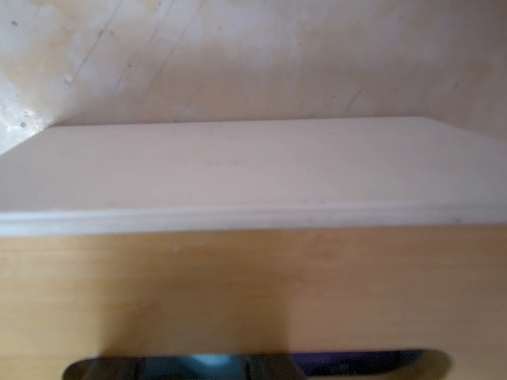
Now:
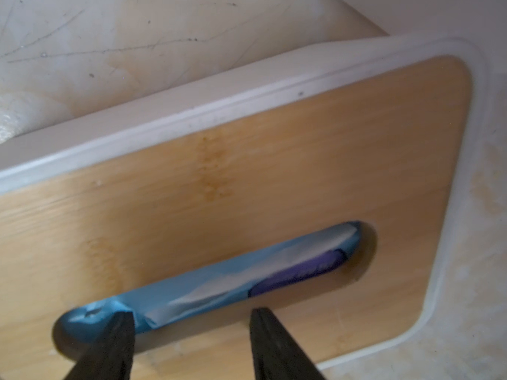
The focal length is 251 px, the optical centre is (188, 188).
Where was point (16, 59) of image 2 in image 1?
out of view
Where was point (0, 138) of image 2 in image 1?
out of view
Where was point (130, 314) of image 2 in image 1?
moved
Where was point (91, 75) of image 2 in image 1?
[14, 23]
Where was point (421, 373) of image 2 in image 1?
out of view
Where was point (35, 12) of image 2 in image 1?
out of view
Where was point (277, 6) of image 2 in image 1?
out of view
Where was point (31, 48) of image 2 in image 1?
out of view
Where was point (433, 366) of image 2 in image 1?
out of view
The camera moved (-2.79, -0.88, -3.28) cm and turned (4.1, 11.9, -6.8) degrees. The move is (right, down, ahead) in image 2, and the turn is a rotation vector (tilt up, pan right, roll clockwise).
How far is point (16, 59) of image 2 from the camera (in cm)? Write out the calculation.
Same point in image 1: out of view, so can't triangulate
Depth ≈ 10.2 cm
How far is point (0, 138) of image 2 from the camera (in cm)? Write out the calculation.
Same point in image 1: out of view, so can't triangulate
Depth ≈ 11.3 cm
